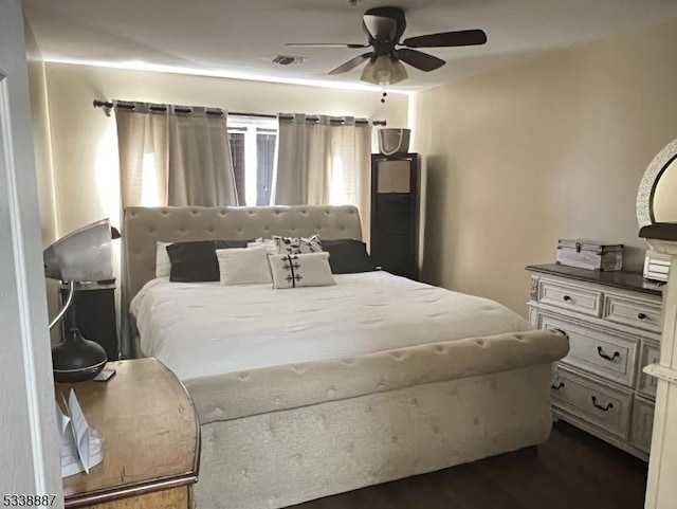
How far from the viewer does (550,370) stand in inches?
106

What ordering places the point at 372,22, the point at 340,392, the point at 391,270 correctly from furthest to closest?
the point at 391,270
the point at 372,22
the point at 340,392

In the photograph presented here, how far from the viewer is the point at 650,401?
2.57 metres

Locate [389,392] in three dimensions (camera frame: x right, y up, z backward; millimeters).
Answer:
(239, -642, -2346)

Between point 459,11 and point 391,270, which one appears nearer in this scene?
point 459,11

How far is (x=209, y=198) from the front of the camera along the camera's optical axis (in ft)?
14.6

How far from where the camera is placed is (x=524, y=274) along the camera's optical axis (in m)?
3.93

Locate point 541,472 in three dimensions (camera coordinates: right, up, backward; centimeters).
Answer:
(103, -111, -256)

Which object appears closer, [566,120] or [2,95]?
[2,95]

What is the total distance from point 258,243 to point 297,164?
1036mm

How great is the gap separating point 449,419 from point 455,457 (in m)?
0.21

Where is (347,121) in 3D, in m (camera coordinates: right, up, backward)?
(0.09, 1.30, -4.90)

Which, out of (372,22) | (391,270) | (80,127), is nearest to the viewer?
(372,22)

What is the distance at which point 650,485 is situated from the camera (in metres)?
0.89

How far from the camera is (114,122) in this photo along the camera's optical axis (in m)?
4.17

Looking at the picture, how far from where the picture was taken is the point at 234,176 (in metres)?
4.61

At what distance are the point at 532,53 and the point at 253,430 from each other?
315 cm

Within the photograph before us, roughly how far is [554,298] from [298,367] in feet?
5.92

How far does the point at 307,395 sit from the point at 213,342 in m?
0.50

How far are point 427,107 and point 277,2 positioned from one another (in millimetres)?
2740

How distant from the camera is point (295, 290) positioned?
3420 millimetres

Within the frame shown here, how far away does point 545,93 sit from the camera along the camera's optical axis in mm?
3646

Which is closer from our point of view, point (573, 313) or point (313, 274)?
point (573, 313)
